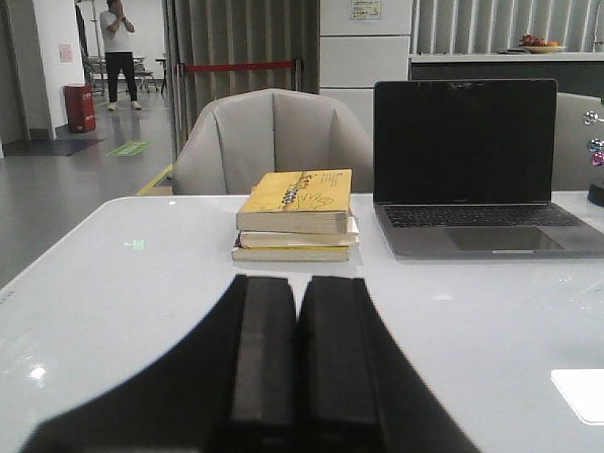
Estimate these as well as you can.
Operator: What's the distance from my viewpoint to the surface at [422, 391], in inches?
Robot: 3.0 inches.
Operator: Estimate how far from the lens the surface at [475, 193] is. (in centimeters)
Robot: 84.3 centimeters from the camera.
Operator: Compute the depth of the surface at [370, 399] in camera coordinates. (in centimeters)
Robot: Depth: 7.4 centimeters.
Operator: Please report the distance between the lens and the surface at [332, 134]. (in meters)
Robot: Roughly 1.174 meters from the viewpoint.
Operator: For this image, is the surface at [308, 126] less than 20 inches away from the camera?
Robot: no
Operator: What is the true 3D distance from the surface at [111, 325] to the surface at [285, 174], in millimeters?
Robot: Best guess: 394 millimeters.
